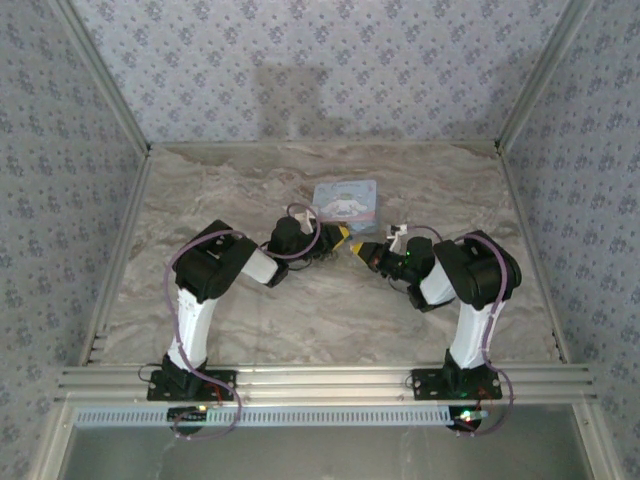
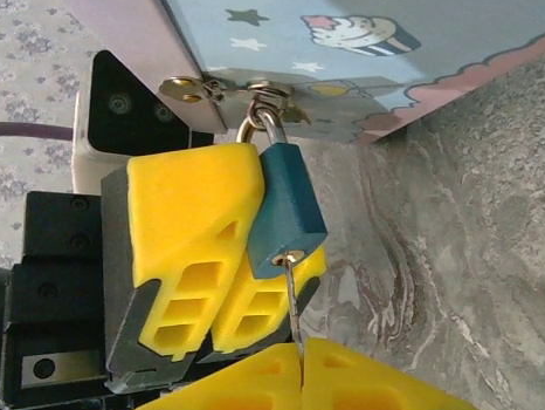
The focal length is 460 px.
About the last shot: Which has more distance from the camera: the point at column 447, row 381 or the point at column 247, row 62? The point at column 447, row 381
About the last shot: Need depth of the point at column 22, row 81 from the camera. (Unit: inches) 28.3 inches
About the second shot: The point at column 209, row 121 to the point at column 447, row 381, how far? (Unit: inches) 4.3 inches
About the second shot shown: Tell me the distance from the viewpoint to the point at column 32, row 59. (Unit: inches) 28.5 inches
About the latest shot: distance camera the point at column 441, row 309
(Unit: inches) 5.4 inches
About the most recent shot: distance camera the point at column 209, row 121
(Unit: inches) 6.0 inches
